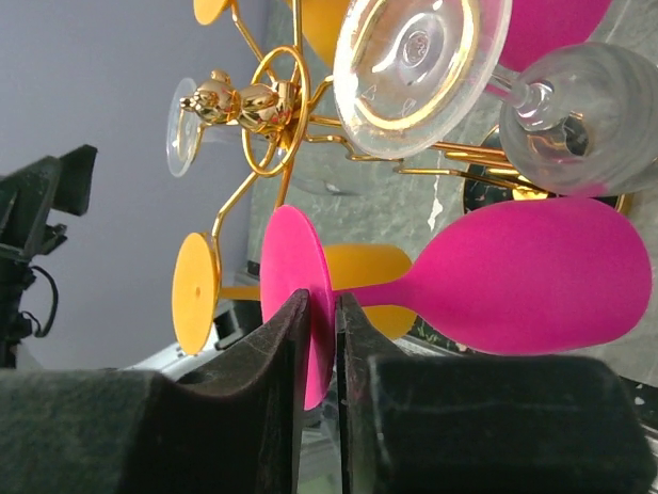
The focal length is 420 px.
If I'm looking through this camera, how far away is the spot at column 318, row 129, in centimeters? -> roughly 23.3cm
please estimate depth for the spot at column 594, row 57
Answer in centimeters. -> roughly 17.4cm
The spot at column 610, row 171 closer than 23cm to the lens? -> yes
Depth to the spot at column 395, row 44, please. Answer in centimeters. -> roughly 13.2cm
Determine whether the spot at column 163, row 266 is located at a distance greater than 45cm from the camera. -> yes
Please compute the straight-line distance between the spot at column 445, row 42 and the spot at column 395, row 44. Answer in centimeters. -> roughly 2.0cm
